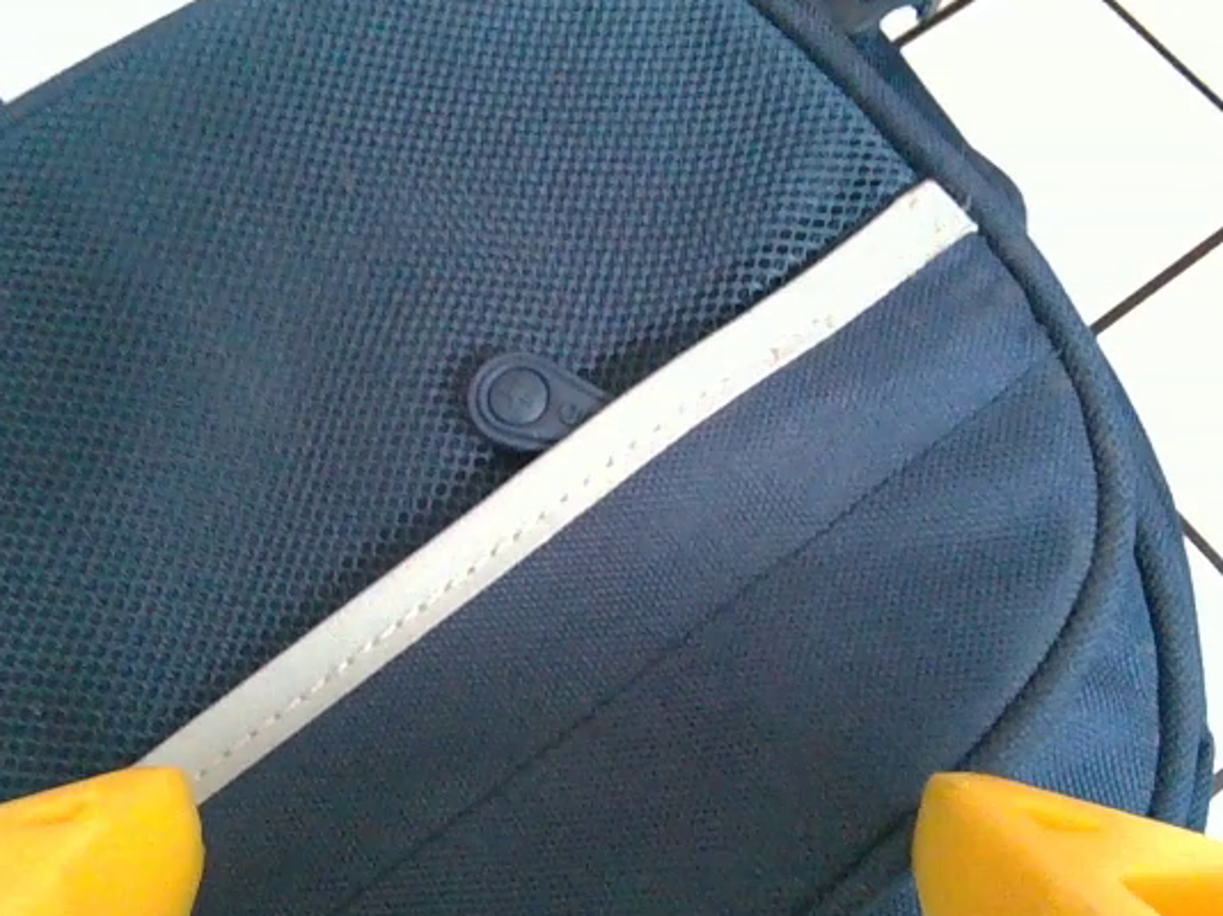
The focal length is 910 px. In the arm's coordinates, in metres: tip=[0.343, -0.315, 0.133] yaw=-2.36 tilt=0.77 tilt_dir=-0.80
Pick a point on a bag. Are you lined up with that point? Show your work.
Bag: pixel (486, 404)
Going straight down, the gripper lands at: (555, 807)
Error right in the picture ≈ -0.009 m
Error up in the picture ≈ 0.052 m
Picture right, in the arm's axes = (cos(yaw), sin(yaw)) = (cos(-2.36), sin(-2.36)) = (-0.710, -0.704)
Picture up, in the arm's axes = (-sin(yaw), cos(yaw)) = (0.704, -0.710)
Move = error right × picture right + error up × picture up = -0.009 × (-0.710, -0.704) + 0.052 × (0.704, -0.710) = (0.043, -0.031) m
Target = tip + move = (0.343, -0.315) + (0.043, -0.031) = (0.386, -0.346) m
Distance to move = √(0.043² + (-0.031)²) = 0.053 m
Lined up (within 0.02 m)? 0.053 ≥ 0.02, so no
